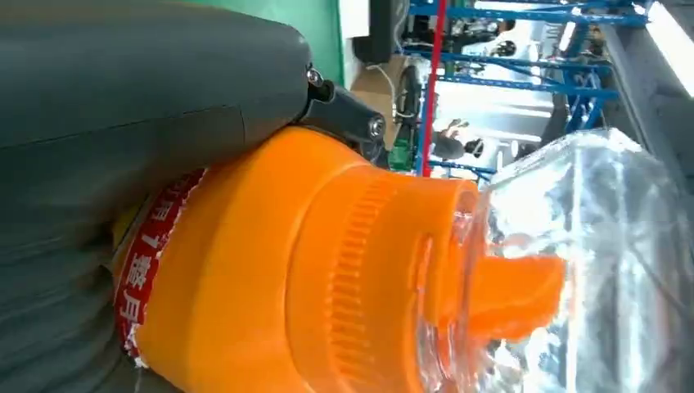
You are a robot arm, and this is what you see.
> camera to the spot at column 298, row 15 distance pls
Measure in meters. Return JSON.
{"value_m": 0.576}
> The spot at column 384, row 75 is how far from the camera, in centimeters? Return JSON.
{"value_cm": 97.0}
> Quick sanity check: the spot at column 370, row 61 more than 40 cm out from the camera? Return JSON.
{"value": true}
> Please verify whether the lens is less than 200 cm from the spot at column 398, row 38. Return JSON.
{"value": true}
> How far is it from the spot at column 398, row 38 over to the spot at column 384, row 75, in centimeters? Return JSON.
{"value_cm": 10.2}
